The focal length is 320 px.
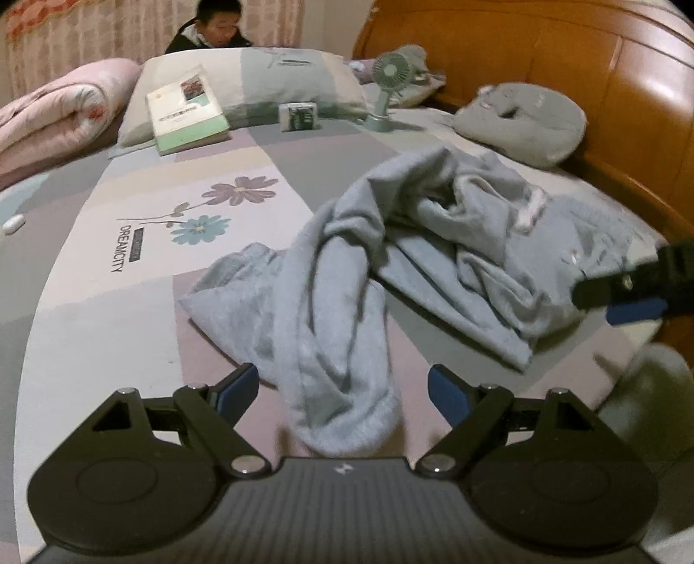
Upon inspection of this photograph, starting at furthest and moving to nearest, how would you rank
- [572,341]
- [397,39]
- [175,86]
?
[397,39]
[175,86]
[572,341]

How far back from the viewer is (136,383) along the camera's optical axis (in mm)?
195

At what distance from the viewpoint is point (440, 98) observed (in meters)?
1.014

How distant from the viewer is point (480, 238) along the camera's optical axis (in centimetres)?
23.5

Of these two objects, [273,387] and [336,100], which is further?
[336,100]

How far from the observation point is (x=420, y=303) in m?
0.258

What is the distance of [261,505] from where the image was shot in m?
0.048

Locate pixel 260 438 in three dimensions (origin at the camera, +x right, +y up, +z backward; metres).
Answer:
(-0.050, -0.089, -0.179)

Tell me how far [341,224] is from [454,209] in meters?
0.106

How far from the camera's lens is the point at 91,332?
22.2 cm

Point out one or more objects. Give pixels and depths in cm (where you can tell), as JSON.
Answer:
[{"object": "book", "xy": [187, 113], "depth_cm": 60.0}, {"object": "flowered bedsheet", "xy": [173, 242], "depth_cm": 33.1}, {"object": "pink quilt", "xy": [52, 113]}, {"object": "person", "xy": [208, 31], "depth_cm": 88.1}, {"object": "small box", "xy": [299, 116], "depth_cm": 64.2}, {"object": "wooden headboard", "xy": [585, 57]}]

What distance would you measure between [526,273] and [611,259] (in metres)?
0.248

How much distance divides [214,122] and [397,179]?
1.830 feet

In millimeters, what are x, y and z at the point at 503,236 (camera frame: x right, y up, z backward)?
(129, 45, -233)

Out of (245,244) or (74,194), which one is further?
(74,194)

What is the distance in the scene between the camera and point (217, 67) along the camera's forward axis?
2.095 feet

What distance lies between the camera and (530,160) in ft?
1.979

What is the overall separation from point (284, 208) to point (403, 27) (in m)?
1.347
